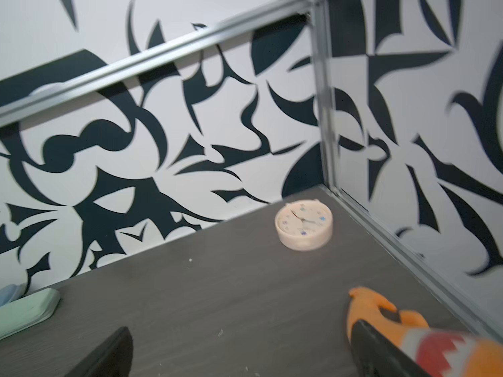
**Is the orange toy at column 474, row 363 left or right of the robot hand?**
right

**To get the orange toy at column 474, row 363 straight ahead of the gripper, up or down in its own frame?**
down

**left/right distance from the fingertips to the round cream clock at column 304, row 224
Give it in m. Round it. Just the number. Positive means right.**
+0.11

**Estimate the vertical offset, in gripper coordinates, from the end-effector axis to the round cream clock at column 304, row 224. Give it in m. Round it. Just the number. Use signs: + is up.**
-0.18

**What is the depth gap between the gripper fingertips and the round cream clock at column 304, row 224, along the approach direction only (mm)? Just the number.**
357

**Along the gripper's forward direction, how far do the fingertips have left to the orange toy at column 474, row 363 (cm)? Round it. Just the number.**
6

